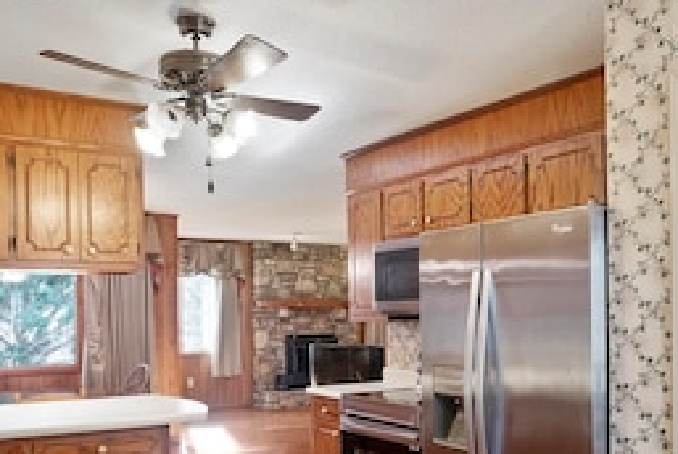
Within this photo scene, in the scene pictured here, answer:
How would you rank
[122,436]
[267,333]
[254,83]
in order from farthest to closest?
[267,333], [254,83], [122,436]

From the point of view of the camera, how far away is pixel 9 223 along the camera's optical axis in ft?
10.9

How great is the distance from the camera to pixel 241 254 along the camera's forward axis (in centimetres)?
926

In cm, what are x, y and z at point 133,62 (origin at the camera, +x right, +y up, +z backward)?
(-84, 66, -295)

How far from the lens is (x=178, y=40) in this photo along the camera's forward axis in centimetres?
274

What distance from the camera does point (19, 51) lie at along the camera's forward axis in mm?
2917

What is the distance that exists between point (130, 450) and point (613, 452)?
1916 millimetres

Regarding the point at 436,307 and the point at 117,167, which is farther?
the point at 117,167

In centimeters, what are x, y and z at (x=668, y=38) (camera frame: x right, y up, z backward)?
(100, 55, -206)

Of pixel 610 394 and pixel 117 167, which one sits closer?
pixel 610 394

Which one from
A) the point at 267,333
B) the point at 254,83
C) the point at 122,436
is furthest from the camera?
the point at 267,333

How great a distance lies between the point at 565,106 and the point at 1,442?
275cm

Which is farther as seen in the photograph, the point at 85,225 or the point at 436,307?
the point at 85,225

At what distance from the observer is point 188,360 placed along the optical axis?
8765 mm

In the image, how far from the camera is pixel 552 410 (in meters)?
2.21

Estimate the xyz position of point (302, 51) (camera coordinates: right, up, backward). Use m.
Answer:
(-0.14, 0.68, -2.84)

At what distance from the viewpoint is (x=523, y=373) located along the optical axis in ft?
7.74

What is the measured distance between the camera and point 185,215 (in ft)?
24.5

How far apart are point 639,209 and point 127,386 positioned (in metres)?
4.73

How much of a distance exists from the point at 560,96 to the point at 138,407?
2444 mm

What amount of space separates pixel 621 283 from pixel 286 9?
58.2 inches

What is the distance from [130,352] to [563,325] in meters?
6.23

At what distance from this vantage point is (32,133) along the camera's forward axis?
3.43 metres
